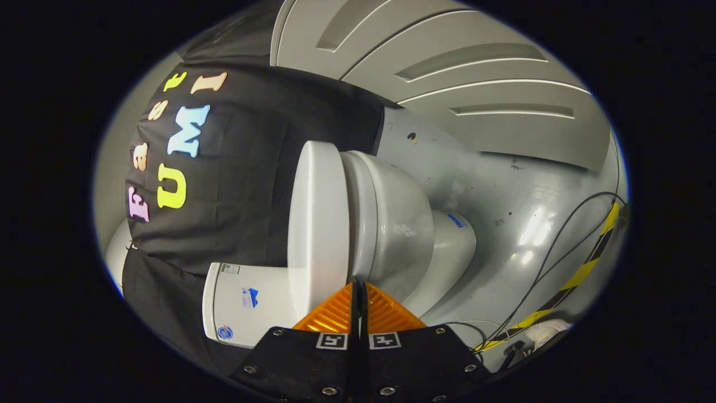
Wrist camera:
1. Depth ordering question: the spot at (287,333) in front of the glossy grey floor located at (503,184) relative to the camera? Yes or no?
Yes
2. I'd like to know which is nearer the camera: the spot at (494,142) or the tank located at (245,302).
The spot at (494,142)
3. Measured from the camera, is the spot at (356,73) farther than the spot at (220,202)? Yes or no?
No
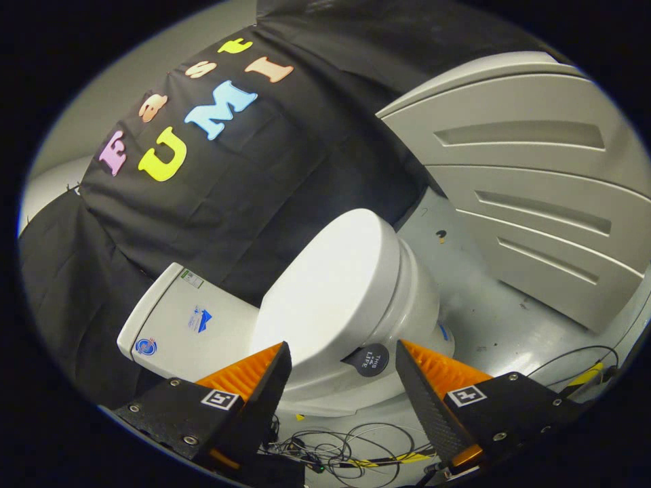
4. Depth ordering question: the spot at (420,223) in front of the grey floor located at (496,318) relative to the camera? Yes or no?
No
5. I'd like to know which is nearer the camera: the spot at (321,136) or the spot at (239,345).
The spot at (239,345)
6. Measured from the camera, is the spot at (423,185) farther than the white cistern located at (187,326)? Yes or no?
Yes
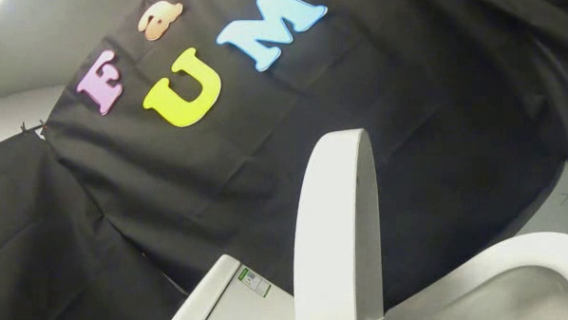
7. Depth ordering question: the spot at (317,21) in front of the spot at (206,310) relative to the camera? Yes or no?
No
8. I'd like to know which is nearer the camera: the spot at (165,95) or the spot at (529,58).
The spot at (529,58)
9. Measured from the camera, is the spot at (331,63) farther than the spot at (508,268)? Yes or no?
Yes
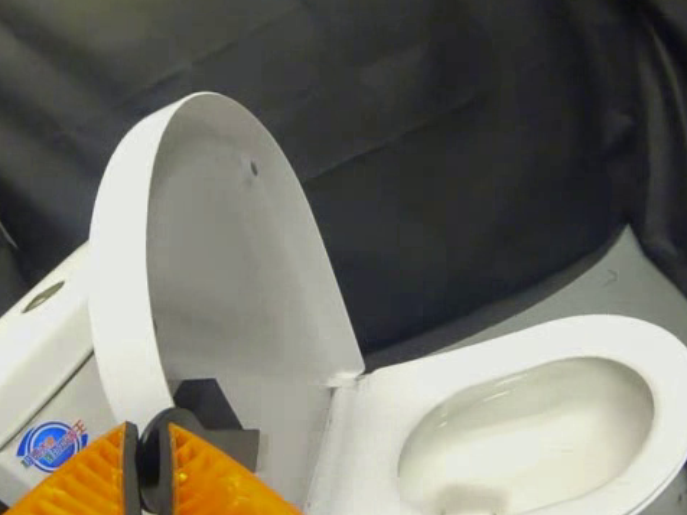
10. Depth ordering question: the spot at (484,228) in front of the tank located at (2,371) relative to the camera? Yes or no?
No
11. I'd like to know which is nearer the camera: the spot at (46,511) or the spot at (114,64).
The spot at (46,511)
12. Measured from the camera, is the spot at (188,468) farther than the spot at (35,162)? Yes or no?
No
